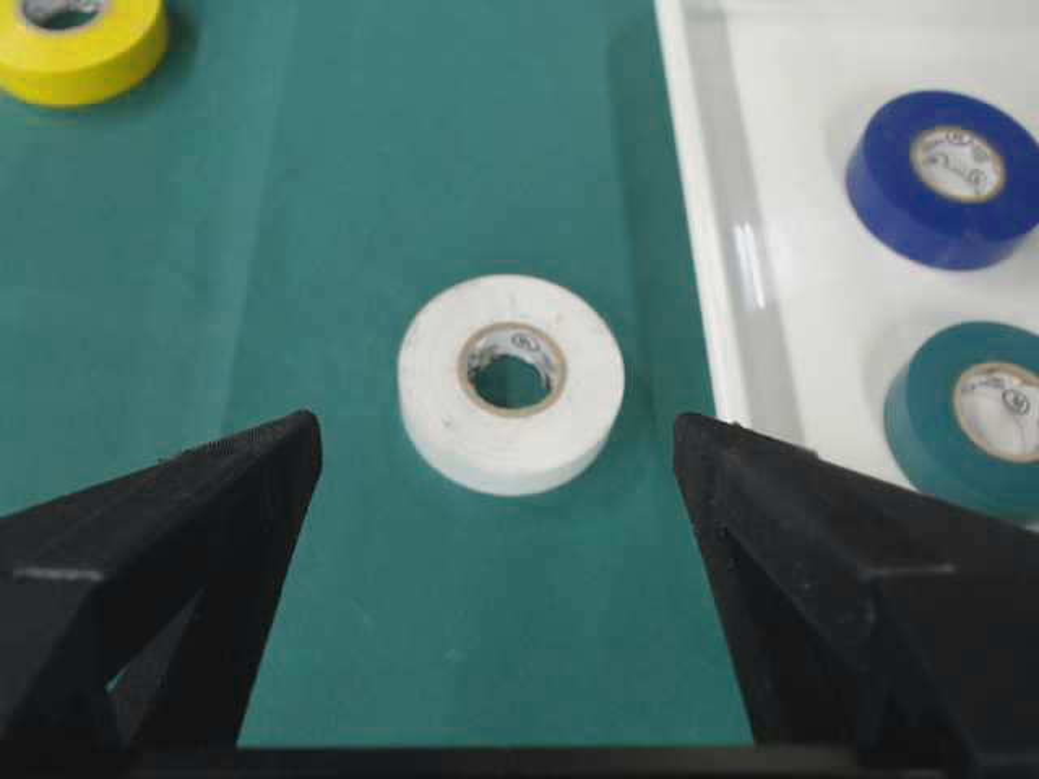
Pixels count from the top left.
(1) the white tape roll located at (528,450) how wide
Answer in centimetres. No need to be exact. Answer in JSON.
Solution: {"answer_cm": 7}
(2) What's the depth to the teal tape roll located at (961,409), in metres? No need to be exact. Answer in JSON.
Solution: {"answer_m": 0.35}
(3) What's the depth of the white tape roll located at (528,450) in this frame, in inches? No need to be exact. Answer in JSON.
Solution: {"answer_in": 13}
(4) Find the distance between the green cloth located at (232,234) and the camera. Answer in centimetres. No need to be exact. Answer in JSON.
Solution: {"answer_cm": 38}
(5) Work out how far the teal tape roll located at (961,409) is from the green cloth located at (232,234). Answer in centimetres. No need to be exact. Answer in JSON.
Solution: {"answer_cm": 26}
